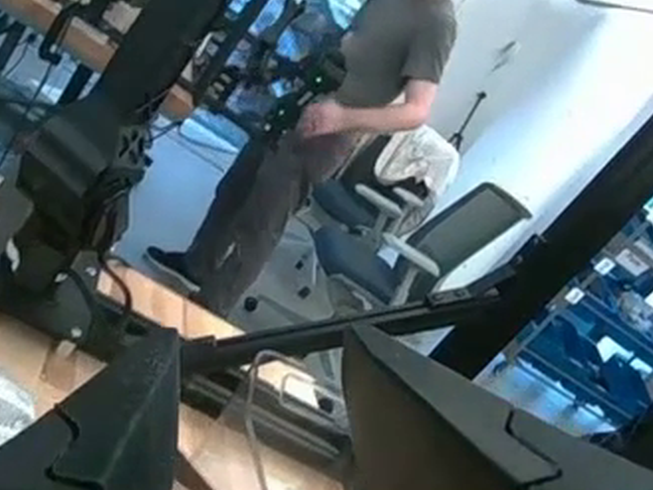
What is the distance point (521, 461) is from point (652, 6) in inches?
173.84

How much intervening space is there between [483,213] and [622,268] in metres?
2.414

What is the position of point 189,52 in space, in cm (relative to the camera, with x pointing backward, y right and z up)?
(-45.5, -9.9, 13.9)

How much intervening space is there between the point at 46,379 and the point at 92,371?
0.049m

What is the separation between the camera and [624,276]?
187.32 inches

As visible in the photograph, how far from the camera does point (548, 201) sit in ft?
13.612

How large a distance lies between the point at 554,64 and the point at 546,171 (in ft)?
2.076

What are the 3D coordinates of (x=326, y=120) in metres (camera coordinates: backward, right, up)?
(-1.950, -0.007, 0.373)

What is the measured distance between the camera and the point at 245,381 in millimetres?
583

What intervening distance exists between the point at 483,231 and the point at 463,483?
105.09 inches

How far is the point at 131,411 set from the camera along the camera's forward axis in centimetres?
7.0

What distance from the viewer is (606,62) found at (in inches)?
159.43

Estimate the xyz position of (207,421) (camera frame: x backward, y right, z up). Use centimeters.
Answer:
(-57.0, -10.8, -15.9)

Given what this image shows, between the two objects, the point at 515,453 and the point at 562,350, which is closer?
the point at 515,453

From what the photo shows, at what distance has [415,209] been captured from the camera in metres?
3.554

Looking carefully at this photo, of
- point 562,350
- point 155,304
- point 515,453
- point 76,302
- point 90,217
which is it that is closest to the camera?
point 515,453

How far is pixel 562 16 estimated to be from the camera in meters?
4.038

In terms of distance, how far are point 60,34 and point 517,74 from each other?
10.328 feet

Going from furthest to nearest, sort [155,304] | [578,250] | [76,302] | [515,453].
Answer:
[155,304] > [578,250] > [76,302] > [515,453]

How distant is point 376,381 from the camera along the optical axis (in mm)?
93

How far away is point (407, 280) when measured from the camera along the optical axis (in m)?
2.523
